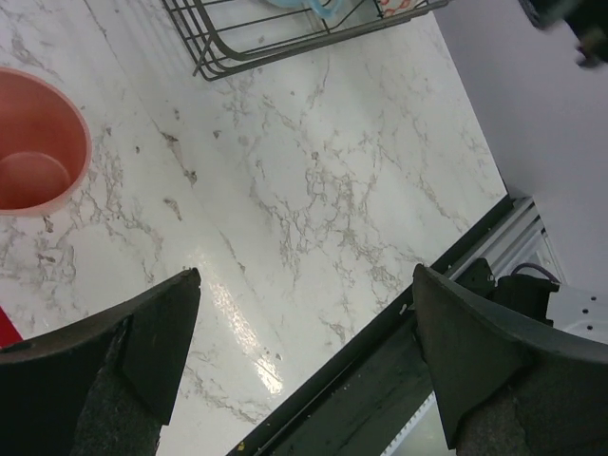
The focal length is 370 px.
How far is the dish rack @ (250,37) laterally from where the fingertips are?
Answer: Left by 68 mm
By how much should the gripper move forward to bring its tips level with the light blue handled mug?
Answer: 407 mm
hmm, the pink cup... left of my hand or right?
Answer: Left
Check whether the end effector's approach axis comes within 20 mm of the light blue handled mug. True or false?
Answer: False
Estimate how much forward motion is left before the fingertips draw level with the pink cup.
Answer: 167 mm
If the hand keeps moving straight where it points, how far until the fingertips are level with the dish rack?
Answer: 378 mm
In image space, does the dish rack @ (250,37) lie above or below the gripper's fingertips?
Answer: Above
